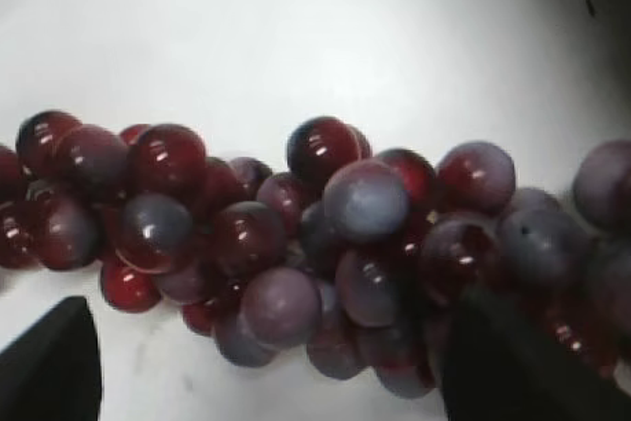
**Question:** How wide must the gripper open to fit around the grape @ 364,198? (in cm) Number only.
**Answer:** 1.6

